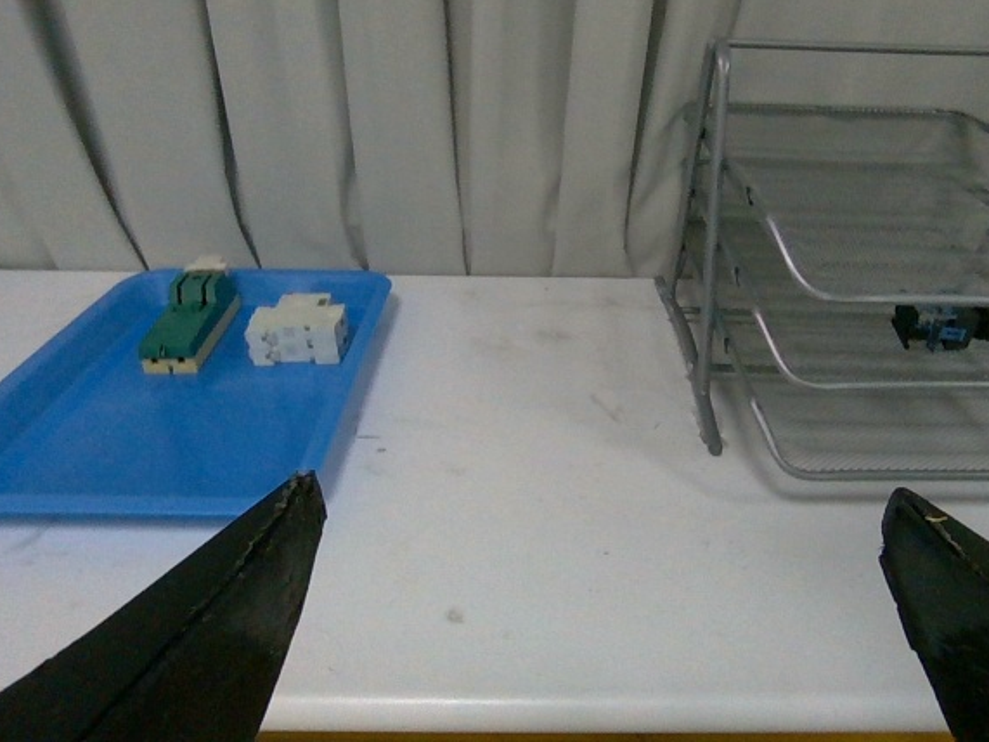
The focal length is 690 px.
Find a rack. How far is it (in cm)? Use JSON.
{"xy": [719, 257], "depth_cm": 52.6}
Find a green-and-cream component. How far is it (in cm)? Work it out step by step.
Pixel: (189, 321)
Endpoints: (166, 309), (221, 338)
Size in the image = sqrt((221 - 166)^2 + (338 - 309)^2) = 62 px
Real size ≈ 5.5 cm
Depth = focal length * real size / size in the image = 690 * 5.5 / 62 = 61.2 cm
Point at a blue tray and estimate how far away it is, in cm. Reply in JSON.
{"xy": [80, 432], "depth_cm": 52.3}
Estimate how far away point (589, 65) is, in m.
0.606
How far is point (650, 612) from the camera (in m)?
0.389
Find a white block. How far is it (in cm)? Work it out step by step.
Pixel: (300, 331)
Endpoints: (246, 331), (347, 328)
Size in the image = sqrt((347 - 246)^2 + (331 - 328)^2) = 101 px
Real size ≈ 8.4 cm
Depth = focal length * real size / size in the image = 690 * 8.4 / 101 = 57.4 cm
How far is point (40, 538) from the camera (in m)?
0.429
